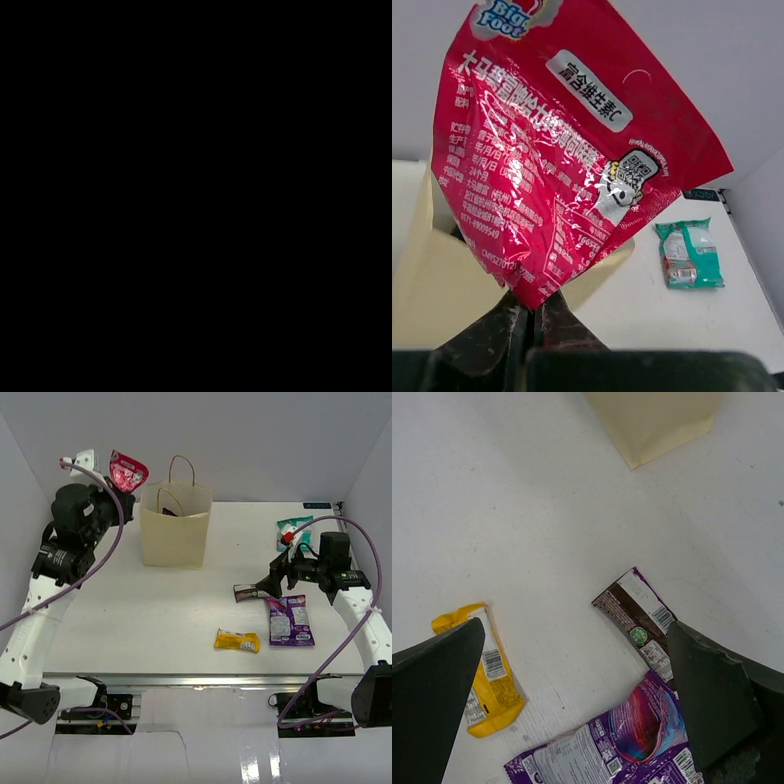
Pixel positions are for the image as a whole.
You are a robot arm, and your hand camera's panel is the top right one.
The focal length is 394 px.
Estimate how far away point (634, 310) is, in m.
0.68
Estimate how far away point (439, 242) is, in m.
0.33
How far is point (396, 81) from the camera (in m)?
0.55
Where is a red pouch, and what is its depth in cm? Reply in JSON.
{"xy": [559, 150], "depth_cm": 11.2}
